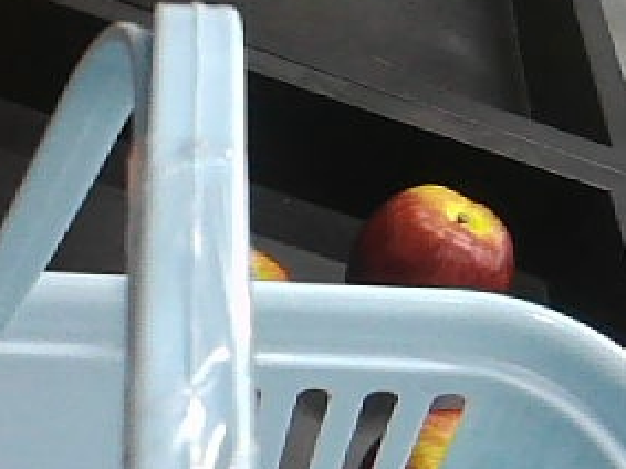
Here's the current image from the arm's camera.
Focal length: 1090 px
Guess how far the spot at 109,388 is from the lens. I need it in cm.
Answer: 25.8 cm.
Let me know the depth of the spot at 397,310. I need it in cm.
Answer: 25.6 cm.
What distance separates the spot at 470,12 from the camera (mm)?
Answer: 917 mm.
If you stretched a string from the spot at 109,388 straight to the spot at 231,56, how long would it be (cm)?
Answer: 14.2 cm.
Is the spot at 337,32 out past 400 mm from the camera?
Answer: Yes.
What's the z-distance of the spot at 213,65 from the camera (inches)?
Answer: 5.2 in.
